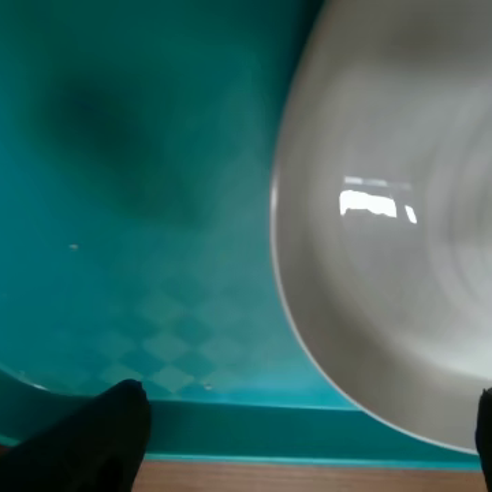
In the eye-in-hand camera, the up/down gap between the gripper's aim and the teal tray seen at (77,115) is 55 millimeters up.
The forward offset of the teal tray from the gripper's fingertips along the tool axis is 30 millimeters.
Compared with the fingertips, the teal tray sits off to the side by 52 millimeters to the left.
